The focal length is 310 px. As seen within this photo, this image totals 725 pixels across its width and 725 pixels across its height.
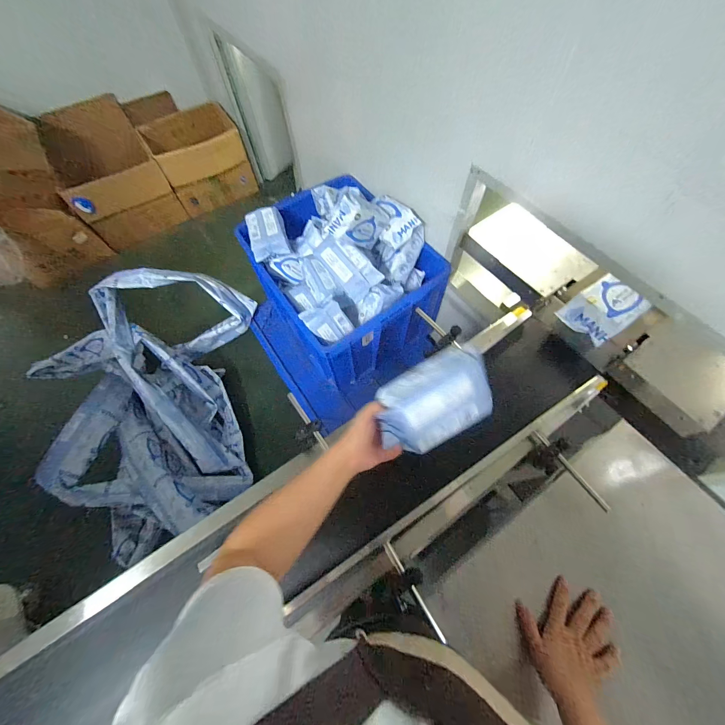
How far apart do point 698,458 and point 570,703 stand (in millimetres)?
502

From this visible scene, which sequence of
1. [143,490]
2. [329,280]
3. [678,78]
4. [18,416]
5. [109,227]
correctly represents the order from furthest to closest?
[109,227], [18,416], [143,490], [329,280], [678,78]

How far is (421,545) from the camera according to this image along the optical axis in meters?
0.504

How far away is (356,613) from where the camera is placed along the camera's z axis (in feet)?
1.549

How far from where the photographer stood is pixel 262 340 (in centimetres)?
124.9

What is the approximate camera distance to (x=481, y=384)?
48.9 centimetres

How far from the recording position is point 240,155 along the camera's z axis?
77.99 inches

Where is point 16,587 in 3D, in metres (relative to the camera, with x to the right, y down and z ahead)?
(-1.185, 0.772, 1.054)

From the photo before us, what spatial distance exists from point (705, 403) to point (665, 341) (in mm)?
137

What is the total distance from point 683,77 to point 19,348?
272.7 centimetres

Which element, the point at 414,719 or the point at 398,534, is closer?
the point at 414,719

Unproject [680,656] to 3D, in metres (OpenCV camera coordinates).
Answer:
(0.645, 0.596, 0.624)

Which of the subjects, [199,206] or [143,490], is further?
[199,206]

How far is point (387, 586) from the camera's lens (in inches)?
19.09

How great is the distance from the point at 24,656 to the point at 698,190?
1.200 meters

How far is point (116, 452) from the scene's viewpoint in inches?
50.54

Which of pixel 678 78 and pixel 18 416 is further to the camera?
pixel 18 416

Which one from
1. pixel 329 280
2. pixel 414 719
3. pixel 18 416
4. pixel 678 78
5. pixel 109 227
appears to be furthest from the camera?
pixel 109 227

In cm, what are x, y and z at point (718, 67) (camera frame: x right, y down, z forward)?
(42.3, -35.1, 36.6)

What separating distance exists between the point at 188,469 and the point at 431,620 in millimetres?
1156

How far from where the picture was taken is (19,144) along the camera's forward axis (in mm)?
1371

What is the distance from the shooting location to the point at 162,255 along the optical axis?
6.734 ft

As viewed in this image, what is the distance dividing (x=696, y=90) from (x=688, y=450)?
614mm
